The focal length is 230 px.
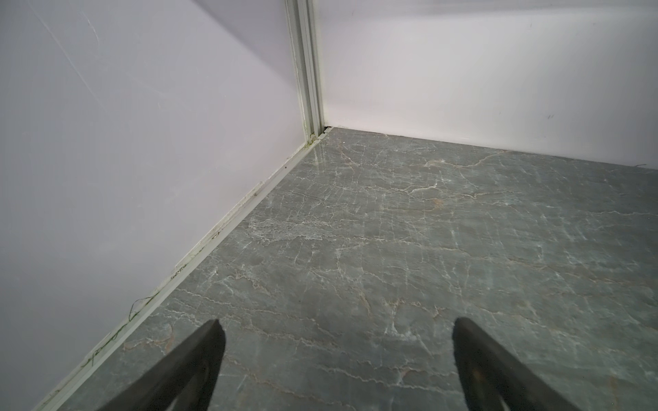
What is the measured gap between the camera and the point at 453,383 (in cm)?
15.9

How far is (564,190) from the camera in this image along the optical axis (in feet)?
0.94

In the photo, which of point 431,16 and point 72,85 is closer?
point 72,85

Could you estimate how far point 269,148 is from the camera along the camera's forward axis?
1.365ft

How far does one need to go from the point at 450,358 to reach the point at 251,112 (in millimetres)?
373

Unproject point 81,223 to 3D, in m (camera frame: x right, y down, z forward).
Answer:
(-0.226, 0.017, 0.207)

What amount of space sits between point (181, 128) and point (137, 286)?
175 millimetres

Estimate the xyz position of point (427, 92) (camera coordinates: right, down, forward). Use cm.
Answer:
(16.1, -17.6, 39.7)

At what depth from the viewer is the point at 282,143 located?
44.6 centimetres

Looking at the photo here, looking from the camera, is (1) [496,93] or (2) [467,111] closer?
(1) [496,93]

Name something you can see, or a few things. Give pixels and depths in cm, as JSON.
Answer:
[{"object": "grey marbled table", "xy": [427, 231], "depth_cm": 25.8}]

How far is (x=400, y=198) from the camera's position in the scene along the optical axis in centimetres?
30.1

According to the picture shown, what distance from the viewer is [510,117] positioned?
14.43 inches

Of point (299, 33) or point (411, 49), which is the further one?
point (299, 33)

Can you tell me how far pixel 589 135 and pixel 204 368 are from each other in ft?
1.67

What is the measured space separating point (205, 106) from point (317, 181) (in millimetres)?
170

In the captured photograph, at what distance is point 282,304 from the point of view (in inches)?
8.33

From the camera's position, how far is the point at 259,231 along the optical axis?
0.28 meters
